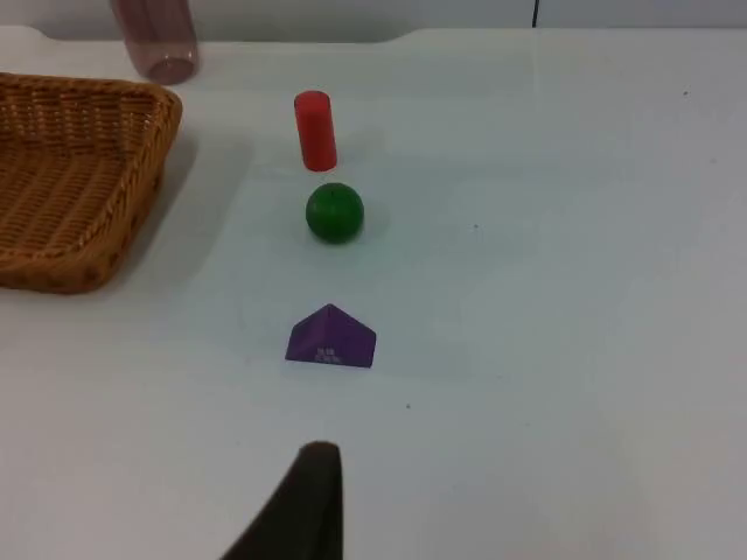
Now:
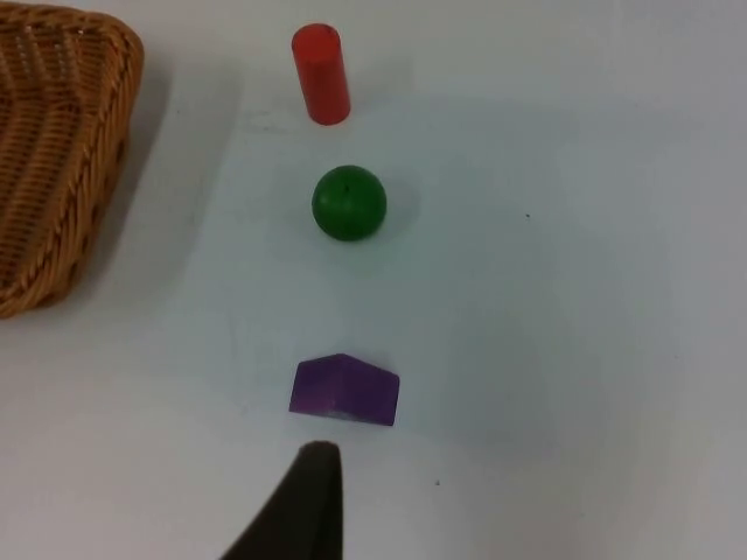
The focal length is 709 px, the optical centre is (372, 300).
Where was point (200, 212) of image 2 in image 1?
[216, 228]
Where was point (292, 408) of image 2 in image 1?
[288, 357]
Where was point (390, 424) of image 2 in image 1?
[368, 366]
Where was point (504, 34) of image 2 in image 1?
[454, 116]
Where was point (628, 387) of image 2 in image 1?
[559, 336]
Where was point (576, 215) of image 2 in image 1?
[513, 225]
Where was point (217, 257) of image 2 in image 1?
[229, 257]
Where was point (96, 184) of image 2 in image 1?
[140, 189]
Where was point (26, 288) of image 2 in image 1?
[82, 246]
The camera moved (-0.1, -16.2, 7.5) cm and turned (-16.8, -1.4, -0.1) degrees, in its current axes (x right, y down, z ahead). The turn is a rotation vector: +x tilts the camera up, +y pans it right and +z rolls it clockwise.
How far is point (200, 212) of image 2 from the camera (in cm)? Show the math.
Same point in image 1: (216, 228)
Lens distortion: small
Corrected for the turn = (216, 228) rotated by (16.8, 1.4, 0.1) degrees = (223, 6)
Shift in y = 6 - 212 = -206 px
Pixels from centre = 6 - 300 = -294 px
Depth = (focal length * move down - pixels from centre * move ahead) / shift = (709 * (-16.2) - (-294) * 7.5) / (-206) = (-11485.8 - (-2205)) / (-206) = -9280.8 / (-206) = 45.1 cm
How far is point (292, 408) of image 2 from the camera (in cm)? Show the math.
Same point in image 1: (288, 357)
Lens distortion: small
Corrected for the turn = (288, 357) rotated by (16.8, 1.4, 0.1) degrees = (304, 147)
Shift in y = 147 - 408 = -261 px
Pixels from centre = 147 - 300 = -153 px
Depth = (focal length * move down - pixels from centre * move ahead) / shift = (709 * (-16.2) - (-153) * 7.5) / (-261) = (-11485.8 - (-1147.5)) / (-261) = -10338.3 / (-261) = 39.6 cm
